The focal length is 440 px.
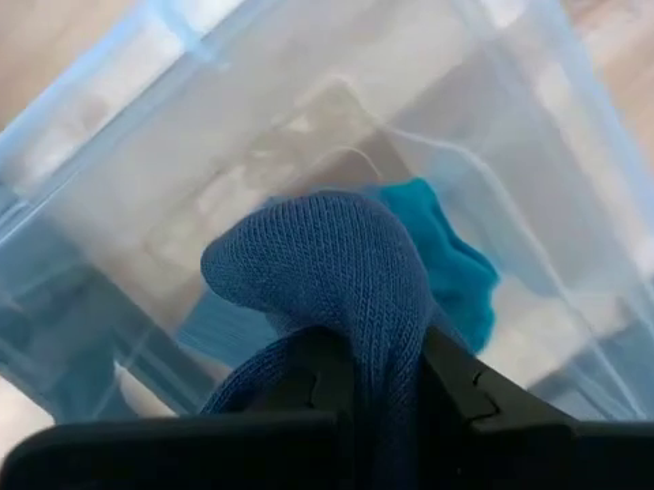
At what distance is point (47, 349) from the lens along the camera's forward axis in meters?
0.272

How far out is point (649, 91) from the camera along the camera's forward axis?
0.716 ft

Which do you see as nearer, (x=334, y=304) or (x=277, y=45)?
(x=334, y=304)

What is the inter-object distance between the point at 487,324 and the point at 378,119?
0.119m

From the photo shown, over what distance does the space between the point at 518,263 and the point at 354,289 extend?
0.193 m

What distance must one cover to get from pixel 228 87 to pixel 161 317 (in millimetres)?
138

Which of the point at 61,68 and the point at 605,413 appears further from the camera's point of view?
the point at 605,413

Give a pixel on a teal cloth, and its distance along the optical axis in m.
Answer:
(448,266), 0.212 m

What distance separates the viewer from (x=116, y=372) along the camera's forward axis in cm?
27.5

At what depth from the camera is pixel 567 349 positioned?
0.883 ft

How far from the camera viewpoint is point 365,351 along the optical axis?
8.2cm

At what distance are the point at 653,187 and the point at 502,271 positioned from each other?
91mm

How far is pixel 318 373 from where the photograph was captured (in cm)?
7.2

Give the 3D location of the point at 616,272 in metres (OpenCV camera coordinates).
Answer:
(0.168, 0.016, 0.251)

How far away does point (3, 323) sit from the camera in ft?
0.868

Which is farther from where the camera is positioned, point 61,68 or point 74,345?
point 74,345

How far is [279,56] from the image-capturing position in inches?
8.46

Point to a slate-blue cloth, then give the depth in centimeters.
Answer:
(331, 278), 9.0 centimeters

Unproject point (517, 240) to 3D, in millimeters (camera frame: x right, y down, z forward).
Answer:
(107, -3, 245)
